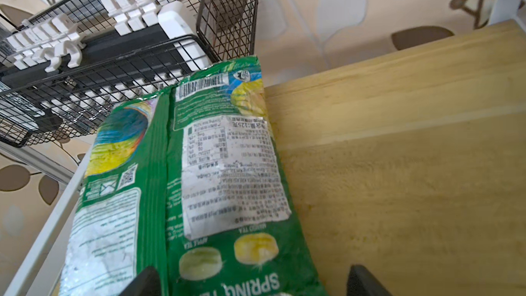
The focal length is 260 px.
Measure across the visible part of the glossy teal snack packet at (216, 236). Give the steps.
Actual span ≈ 5.6 cm
Endpoints: (167, 252), (295, 212)
Apparent span = √((295 - 167)² + (252 - 212)²) = 134 px
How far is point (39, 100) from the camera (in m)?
0.298
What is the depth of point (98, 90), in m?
0.266
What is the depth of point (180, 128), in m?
0.147
